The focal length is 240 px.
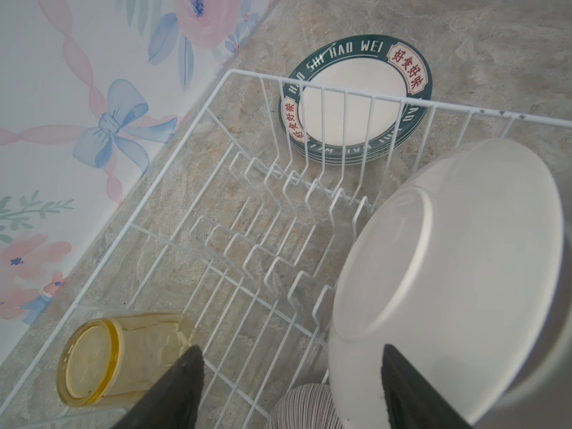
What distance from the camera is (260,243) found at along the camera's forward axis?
32.2 cm

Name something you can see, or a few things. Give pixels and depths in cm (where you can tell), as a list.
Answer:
- upturned purple-striped bowl (303, 407)
- yellow tumbler (113, 360): 19.7 cm

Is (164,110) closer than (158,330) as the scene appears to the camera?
No

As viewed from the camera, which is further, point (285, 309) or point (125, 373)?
point (285, 309)

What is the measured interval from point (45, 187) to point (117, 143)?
117 mm

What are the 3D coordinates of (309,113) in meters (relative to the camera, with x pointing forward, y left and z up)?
(0.351, -0.034, 0.136)

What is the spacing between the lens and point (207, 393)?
272 mm

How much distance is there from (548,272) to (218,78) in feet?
1.809

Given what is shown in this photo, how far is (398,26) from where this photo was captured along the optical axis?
39.0 centimetres

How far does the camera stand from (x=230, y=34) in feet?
1.682

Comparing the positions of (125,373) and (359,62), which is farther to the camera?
(359,62)

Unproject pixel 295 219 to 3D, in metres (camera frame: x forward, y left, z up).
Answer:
(0.318, -0.013, -0.007)

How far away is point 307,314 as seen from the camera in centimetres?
27.1

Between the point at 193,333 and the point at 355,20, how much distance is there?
1.724ft

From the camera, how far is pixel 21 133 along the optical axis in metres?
0.333

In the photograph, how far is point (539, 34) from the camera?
0.312m

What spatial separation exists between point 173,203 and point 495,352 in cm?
41.2

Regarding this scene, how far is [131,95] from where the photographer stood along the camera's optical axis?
16.41 inches
